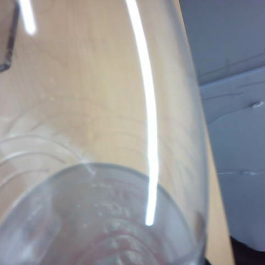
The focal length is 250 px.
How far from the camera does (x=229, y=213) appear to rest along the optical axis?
1663mm

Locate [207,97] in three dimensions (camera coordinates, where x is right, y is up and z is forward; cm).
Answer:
(50.4, 23.1, 168.6)

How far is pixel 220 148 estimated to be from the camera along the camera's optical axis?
1.66 metres

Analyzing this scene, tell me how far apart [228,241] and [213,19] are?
147.1 centimetres

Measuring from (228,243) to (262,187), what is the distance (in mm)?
1169

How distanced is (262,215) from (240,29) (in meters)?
1.14

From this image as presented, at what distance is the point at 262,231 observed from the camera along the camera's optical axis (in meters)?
1.56

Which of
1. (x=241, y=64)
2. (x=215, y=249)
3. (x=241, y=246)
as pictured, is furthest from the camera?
(x=241, y=64)

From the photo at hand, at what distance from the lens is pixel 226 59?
1.60 metres

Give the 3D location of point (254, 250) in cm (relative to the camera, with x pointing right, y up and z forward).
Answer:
(66.7, -64.6, 138.9)

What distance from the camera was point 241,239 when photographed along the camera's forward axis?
1.63 meters

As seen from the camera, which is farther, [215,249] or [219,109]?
[219,109]

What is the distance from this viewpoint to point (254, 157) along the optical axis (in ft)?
5.10

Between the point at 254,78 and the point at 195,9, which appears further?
the point at 195,9

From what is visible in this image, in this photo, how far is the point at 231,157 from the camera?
5.339 ft

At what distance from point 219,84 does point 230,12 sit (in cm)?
44.3

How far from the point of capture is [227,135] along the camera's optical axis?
1.63 m
